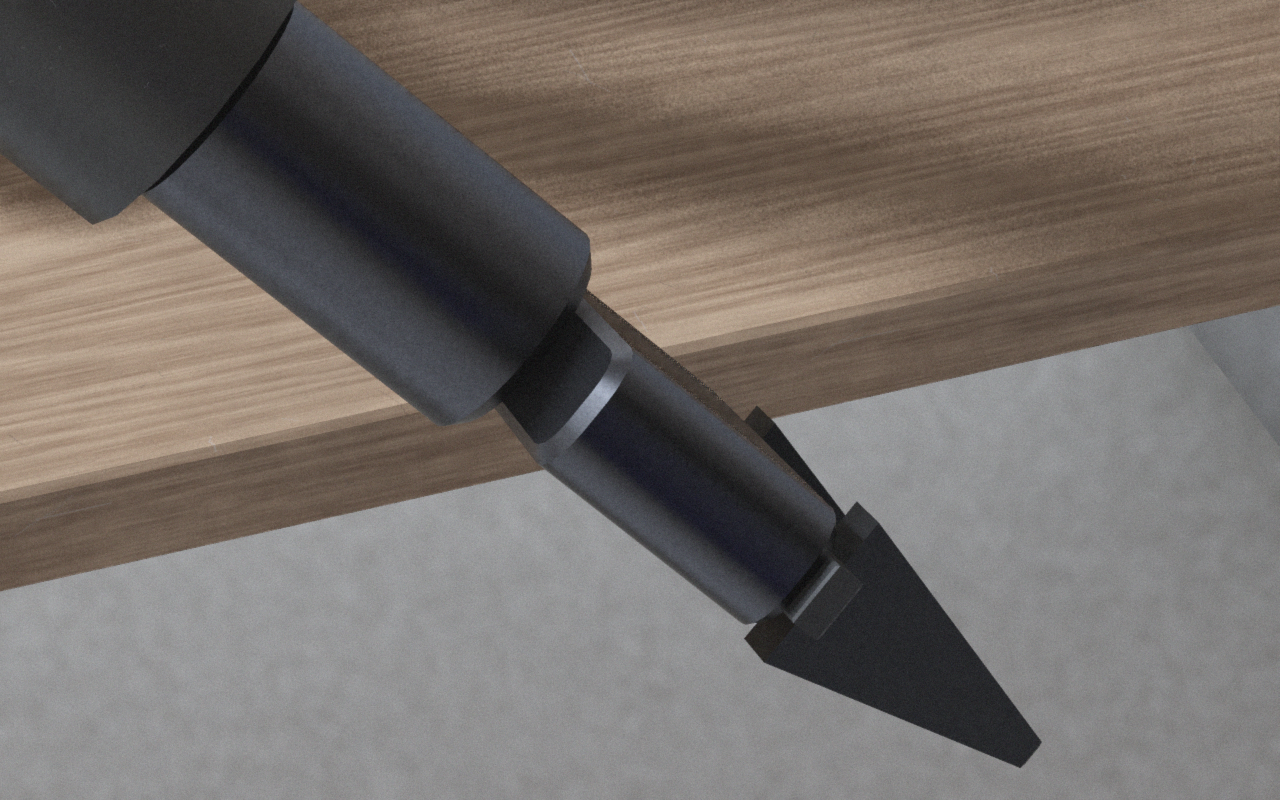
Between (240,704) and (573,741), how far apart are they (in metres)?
0.174

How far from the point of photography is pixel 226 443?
1.025 metres

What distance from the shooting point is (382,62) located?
3.807 ft

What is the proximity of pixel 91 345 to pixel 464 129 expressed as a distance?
0.429ft

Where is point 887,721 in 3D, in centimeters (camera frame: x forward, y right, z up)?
(214.5, 12.5, -16.2)

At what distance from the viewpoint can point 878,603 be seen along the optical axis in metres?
0.717

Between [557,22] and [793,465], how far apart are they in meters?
0.409

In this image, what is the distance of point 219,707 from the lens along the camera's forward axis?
216.6 centimetres

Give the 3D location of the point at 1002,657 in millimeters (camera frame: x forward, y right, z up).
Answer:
(2183, 186, -132)

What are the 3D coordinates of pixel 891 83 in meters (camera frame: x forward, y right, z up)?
(1.146, 0.068, 0.085)

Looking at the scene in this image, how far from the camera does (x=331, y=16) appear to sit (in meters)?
1.180

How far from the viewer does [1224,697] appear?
2154 mm

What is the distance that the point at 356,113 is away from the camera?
0.708 metres

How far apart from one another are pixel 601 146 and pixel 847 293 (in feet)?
0.306

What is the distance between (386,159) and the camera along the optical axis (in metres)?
0.708

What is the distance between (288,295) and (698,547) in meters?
0.084

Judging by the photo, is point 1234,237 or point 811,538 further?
point 1234,237

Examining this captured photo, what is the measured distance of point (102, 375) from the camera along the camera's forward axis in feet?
3.438

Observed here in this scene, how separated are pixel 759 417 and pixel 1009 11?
40.5 cm

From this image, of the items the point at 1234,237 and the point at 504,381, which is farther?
the point at 1234,237
